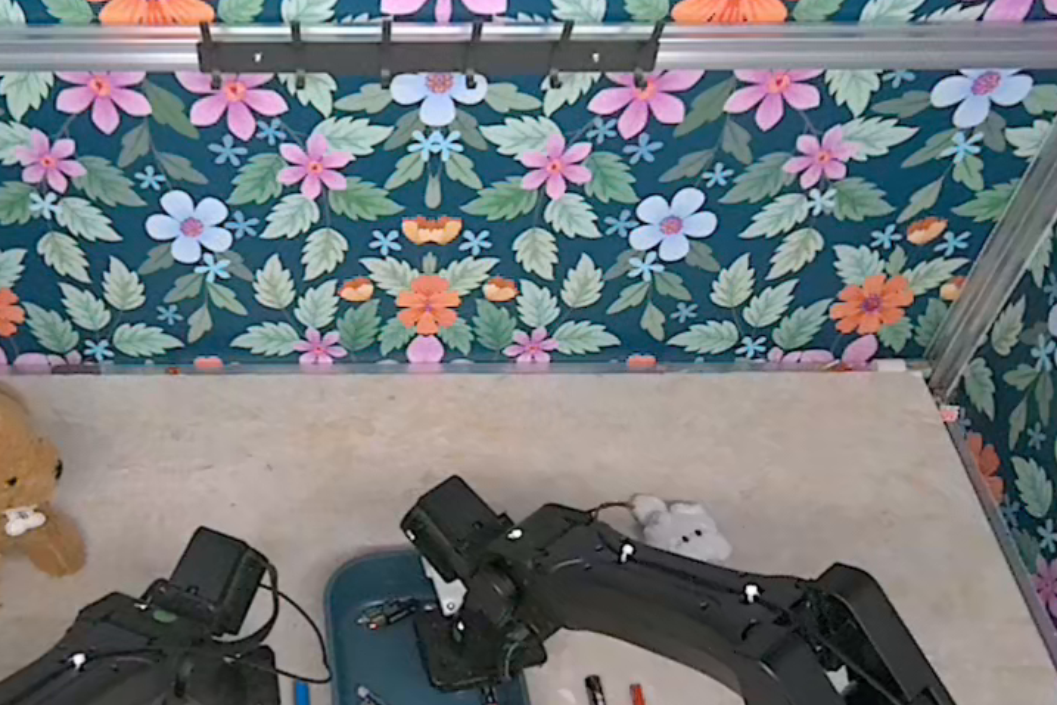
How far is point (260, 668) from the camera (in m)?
0.839
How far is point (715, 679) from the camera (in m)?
0.621
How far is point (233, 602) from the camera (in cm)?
75.9
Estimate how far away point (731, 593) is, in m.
0.599
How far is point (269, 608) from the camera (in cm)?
79.7
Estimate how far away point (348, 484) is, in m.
1.137
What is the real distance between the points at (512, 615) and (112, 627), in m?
0.273
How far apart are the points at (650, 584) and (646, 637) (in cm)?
3.2
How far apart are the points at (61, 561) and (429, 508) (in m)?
0.417
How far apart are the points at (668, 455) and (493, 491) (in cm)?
19.6
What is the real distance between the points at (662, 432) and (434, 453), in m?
0.253
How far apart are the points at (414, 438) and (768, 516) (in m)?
0.375
